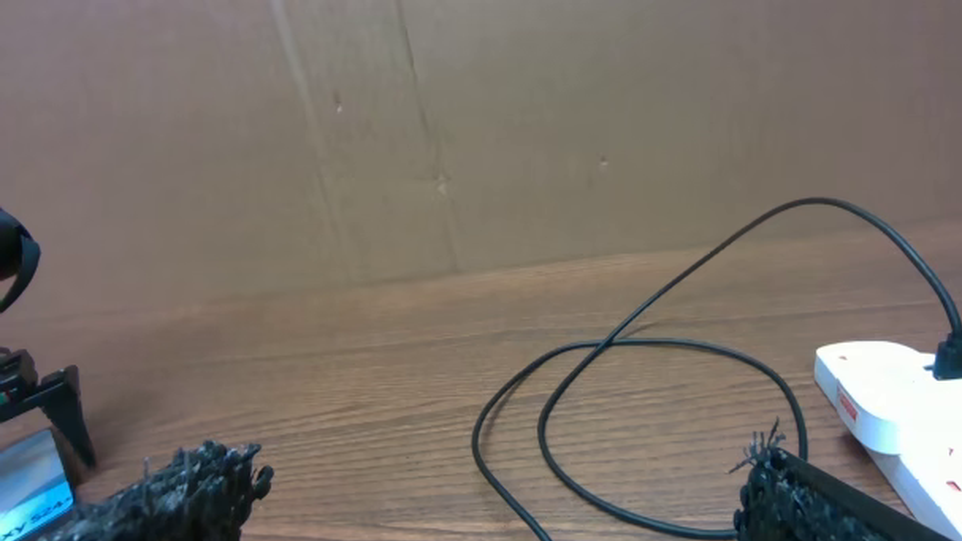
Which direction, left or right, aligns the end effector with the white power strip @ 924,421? Right.
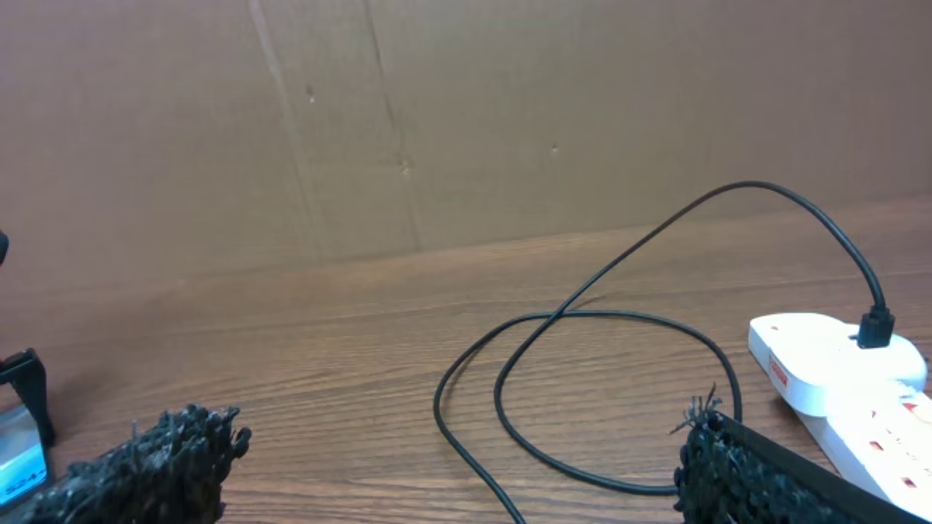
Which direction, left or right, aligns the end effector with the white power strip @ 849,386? Right.
